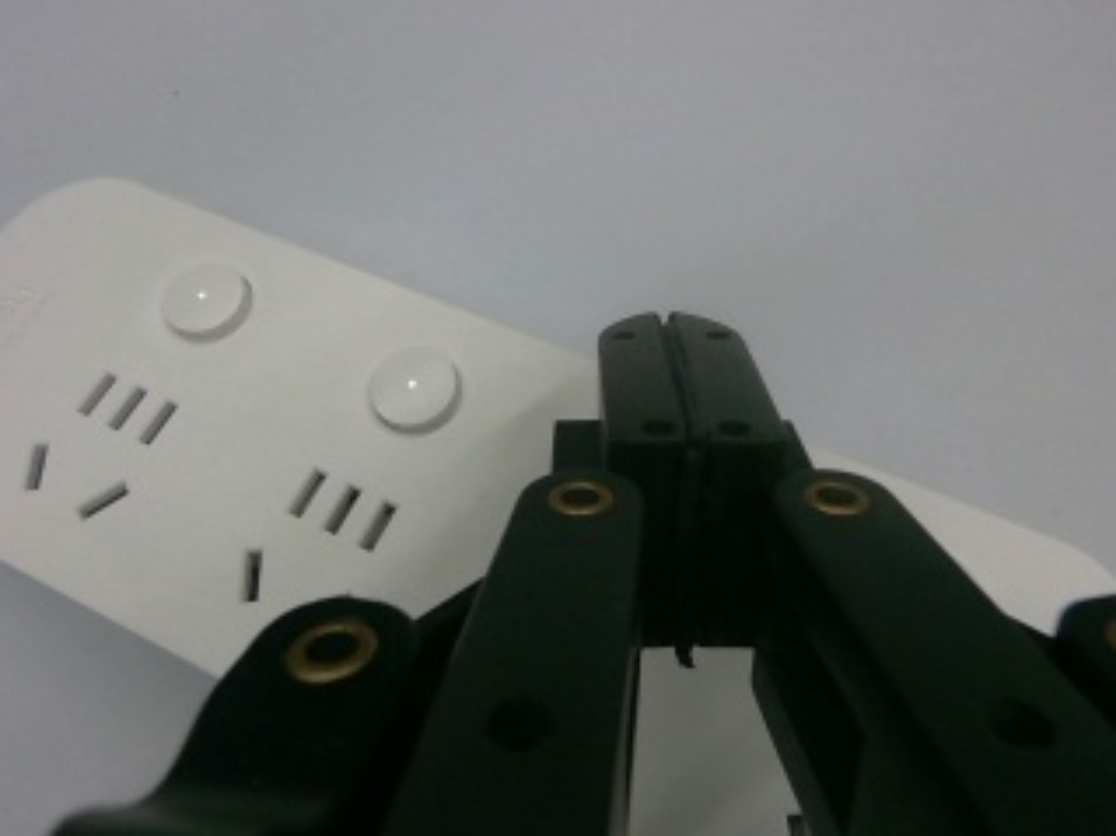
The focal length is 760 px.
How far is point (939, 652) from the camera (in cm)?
5.7
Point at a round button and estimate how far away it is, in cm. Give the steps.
Pixel: (414, 383)
Endpoints: (375, 410), (457, 369)
Span in pixels = sqrt((457 - 375)^2 + (410 - 369)^2) = 92 px
Physical span: about 1.4 cm
Distance = focal length * physical span / span in pixels = 760 * 1.4 / 92 = 11.6 cm
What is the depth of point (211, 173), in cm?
18.7
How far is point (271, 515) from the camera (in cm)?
11.4
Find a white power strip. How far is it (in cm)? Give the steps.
Pixel: (222, 431)
Endpoints: (141, 632), (289, 247)
Span in pixels = sqrt((289 - 141)^2 + (632 - 247)^2) = 412 px
Physical span: about 6.7 cm
Distance = focal length * physical span / span in pixels = 760 * 6.7 / 412 = 12.4 cm
